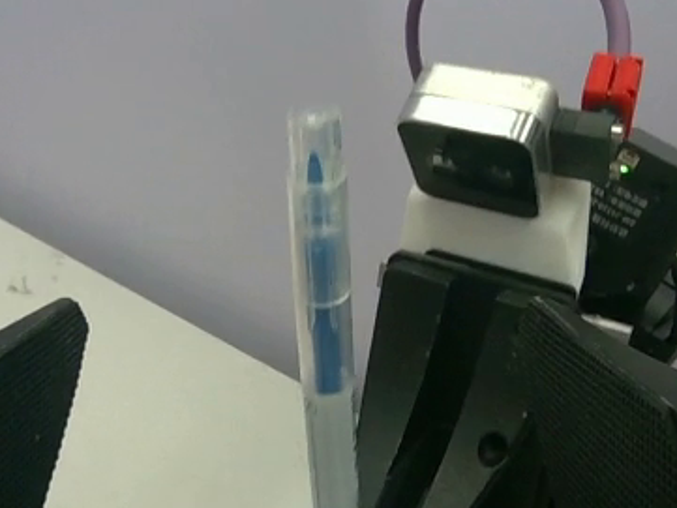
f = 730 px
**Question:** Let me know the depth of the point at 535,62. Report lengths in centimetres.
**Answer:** Close to 69.2 cm.

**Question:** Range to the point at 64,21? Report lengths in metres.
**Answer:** 0.831 m.

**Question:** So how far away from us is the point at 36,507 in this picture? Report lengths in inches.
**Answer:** 5.1 in or so.

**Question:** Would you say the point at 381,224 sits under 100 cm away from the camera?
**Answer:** Yes

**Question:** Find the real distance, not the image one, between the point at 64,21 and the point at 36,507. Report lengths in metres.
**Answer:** I'd say 0.813 m.

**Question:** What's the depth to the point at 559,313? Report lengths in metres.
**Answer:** The point at 559,313 sits about 0.135 m away.

